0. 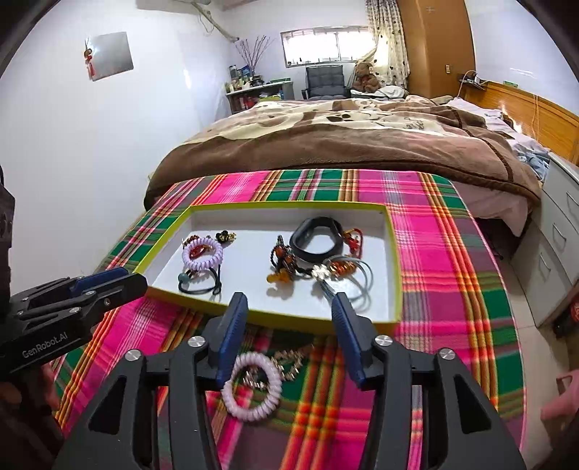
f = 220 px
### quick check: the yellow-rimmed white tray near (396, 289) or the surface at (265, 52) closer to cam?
The yellow-rimmed white tray near (396, 289)

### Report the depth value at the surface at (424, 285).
Roughly 18.8 cm

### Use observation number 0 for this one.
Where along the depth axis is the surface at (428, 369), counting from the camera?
Roughly 6.1 cm

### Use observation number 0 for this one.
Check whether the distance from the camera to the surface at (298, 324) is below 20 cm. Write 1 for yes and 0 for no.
1

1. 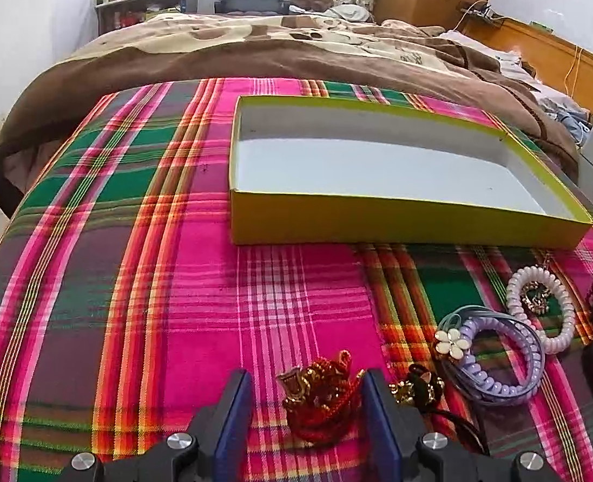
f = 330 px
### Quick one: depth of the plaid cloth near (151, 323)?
Roughly 13.6 cm

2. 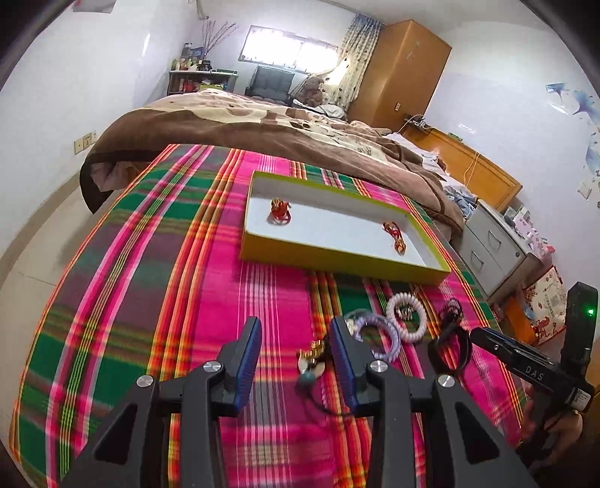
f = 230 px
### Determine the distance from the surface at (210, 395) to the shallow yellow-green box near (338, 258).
Roughly 18.7 cm

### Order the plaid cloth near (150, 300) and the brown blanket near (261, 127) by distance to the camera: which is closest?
The plaid cloth

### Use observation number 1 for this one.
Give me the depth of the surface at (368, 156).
Roughly 26.2 cm

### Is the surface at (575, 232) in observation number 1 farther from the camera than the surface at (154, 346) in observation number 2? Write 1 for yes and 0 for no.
1

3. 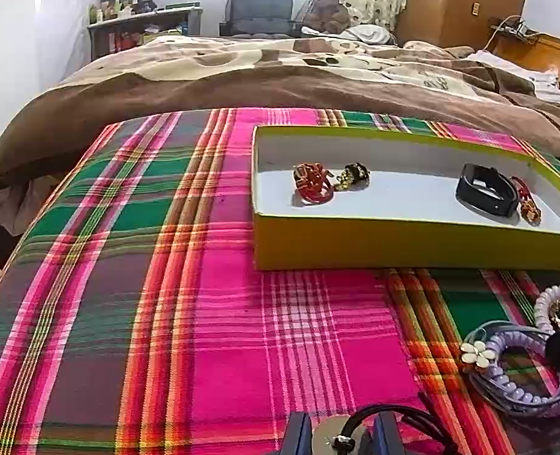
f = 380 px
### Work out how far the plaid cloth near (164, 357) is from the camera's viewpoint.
Roughly 15.3 cm

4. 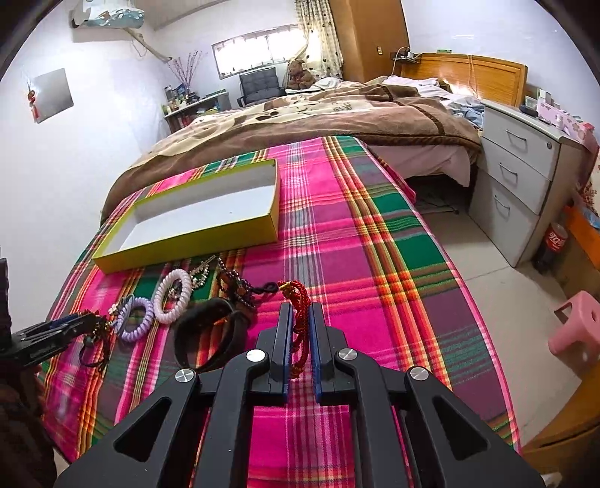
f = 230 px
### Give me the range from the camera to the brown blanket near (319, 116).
Roughly 85.9 cm

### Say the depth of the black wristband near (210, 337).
Roughly 16.3 cm

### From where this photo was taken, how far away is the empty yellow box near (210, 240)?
Roughly 22.3 cm

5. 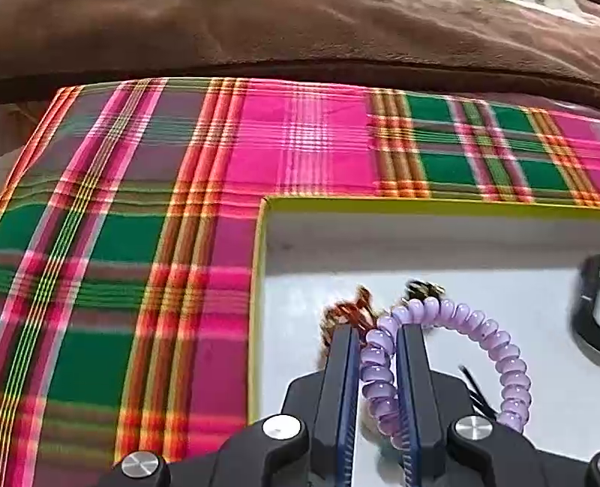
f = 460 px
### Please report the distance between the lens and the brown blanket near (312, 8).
Roughly 62.9 cm

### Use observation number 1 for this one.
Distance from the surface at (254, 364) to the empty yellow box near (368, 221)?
Roughly 9.3 cm

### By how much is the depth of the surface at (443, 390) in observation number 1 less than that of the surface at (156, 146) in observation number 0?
132.4 cm

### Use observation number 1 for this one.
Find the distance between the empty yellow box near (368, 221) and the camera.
Roughly 17.2 cm

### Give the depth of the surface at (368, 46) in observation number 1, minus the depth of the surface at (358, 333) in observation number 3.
84.2 cm

